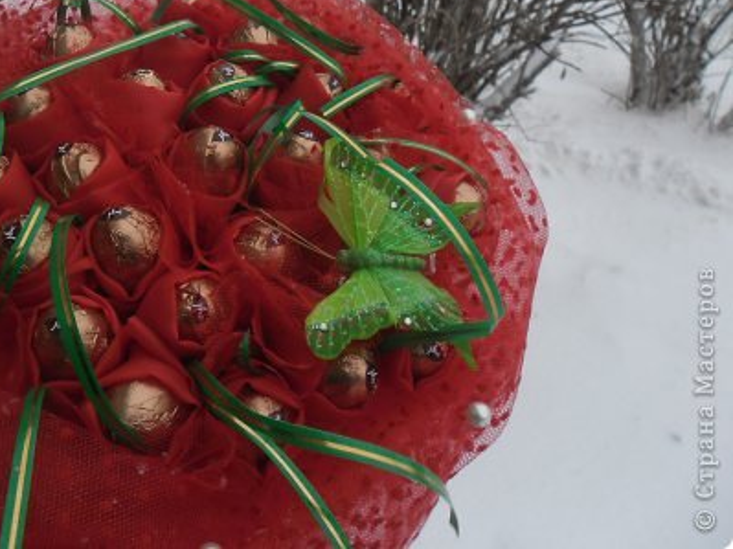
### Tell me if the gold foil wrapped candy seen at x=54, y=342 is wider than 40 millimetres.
Nope

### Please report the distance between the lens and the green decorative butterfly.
370 millimetres

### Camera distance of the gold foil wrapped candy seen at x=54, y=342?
362 millimetres

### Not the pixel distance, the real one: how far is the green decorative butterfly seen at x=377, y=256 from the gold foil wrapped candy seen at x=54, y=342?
120 millimetres

